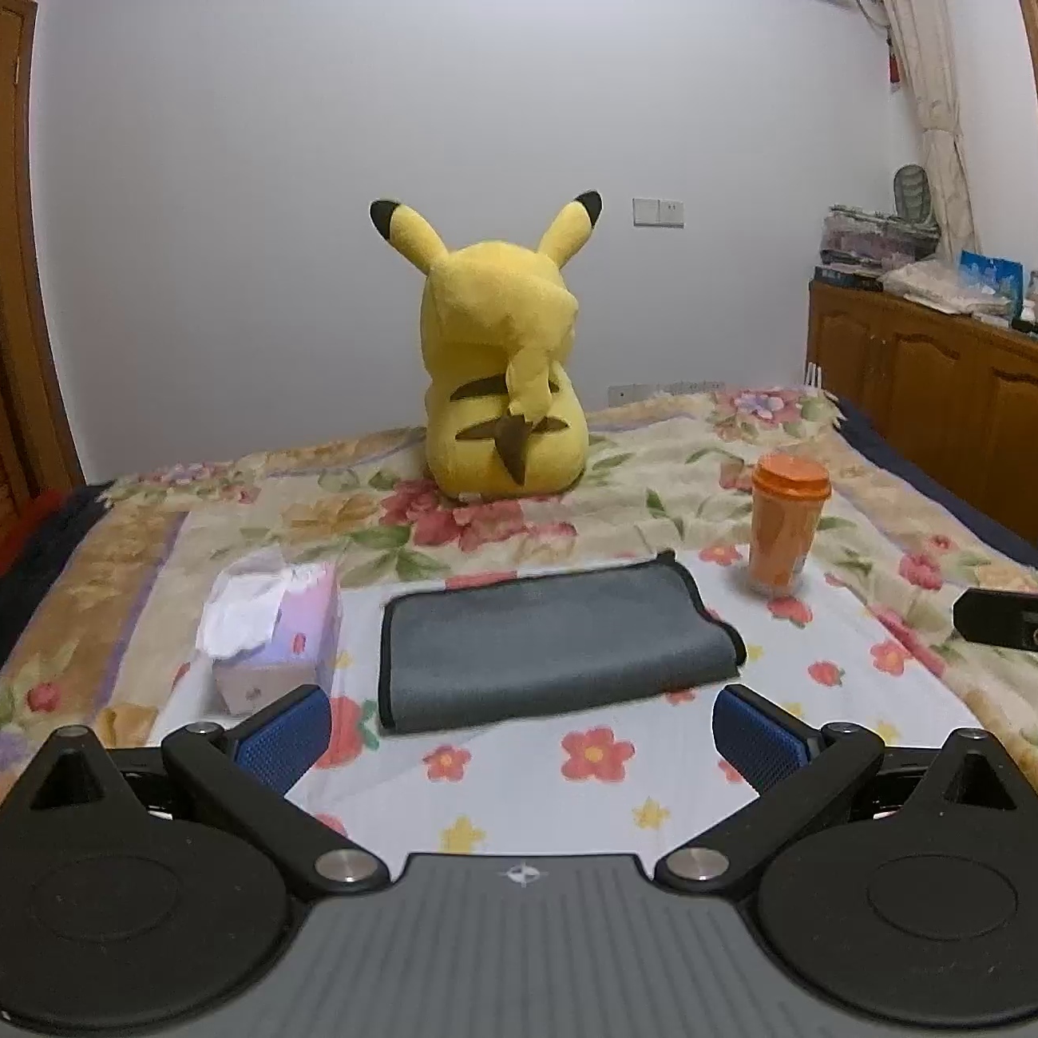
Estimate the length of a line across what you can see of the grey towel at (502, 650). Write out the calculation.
Actual span ≈ 30.9 cm
Edge pixels: (379, 670), (717, 617)
Span in pixels = √((717 - 379)² + (670 - 617)²) = 342 px
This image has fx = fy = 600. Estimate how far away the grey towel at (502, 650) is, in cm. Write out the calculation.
Distance = focal length × actual span / span in pixels = 600 × 30.9 / 342 = 54.2 cm
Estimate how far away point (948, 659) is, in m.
0.486
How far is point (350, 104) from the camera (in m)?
1.284
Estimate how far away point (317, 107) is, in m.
1.266
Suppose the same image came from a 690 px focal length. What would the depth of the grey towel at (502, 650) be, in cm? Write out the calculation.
Distance = focal length × actual span / span in pixels = 690 × 30.9 / 342 = 62.3 cm
